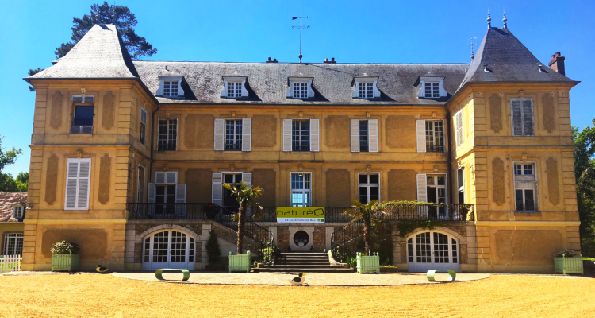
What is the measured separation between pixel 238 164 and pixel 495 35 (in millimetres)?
11932

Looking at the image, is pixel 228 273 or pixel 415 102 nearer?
pixel 228 273

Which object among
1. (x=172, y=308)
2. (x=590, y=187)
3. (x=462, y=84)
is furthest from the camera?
(x=590, y=187)

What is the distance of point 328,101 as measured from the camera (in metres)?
22.9

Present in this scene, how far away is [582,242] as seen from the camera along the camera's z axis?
31.0 m

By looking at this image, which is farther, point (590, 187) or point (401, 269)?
point (590, 187)

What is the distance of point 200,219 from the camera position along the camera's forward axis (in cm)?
1919

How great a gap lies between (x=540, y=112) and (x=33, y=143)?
18516 millimetres

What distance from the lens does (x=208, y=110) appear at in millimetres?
22562

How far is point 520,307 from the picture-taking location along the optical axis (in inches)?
451

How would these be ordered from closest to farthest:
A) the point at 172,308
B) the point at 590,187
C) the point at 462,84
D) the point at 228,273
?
the point at 172,308, the point at 228,273, the point at 462,84, the point at 590,187

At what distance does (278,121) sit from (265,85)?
2326mm

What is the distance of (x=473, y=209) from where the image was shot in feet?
63.7

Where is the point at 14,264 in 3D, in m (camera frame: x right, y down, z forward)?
(-9.93, 3.69, 18.50)

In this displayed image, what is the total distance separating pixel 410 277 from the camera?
16344 millimetres

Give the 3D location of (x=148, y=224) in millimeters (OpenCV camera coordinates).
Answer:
(-5403, 2377, 19141)

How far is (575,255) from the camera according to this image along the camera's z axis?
18.6 metres

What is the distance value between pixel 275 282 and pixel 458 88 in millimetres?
11705

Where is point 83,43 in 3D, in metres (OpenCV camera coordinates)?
(-8.66, -4.68, 21.34)

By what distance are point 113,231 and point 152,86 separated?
302 inches

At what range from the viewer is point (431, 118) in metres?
22.6

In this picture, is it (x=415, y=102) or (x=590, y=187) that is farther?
(x=590, y=187)

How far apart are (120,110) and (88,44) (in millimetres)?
4007
